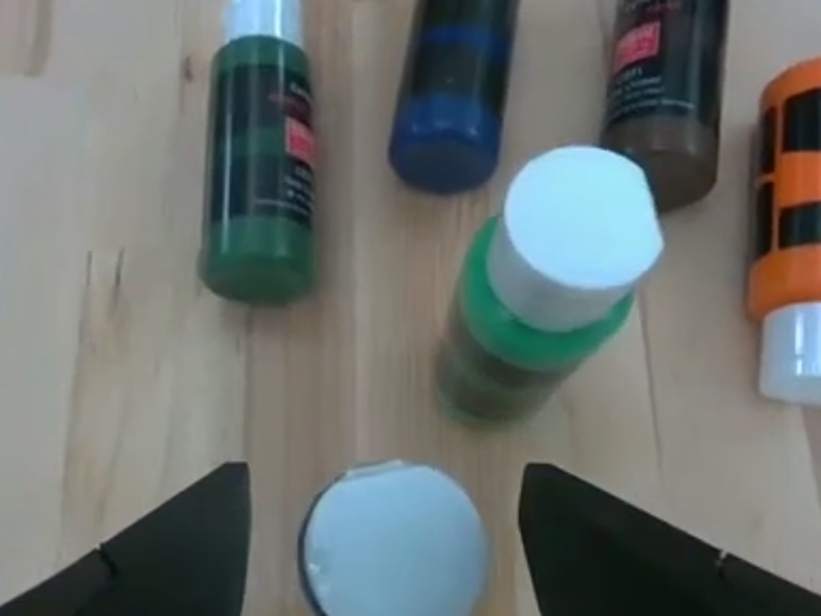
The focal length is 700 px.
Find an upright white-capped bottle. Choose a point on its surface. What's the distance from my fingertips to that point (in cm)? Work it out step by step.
Where the fingertips would meet: at (401, 491), depth ≈ 11.0 cm
Upright white-capped bottle: at (393, 556), depth ≈ 10.1 cm
Forward = object depth − fingertip depth = 10.1 − 11.0 = -0.9 cm
Right of the fingertips ≈ -0.2 cm
Down from the fingertips ≈ 0.8 cm
Total distance = √(forward² + right² + down²) = √((-0.9)² + (-0.2)² + 0.8²) = 1.2 cm
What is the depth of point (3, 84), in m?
0.249
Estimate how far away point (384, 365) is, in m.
0.213
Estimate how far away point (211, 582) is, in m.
0.078
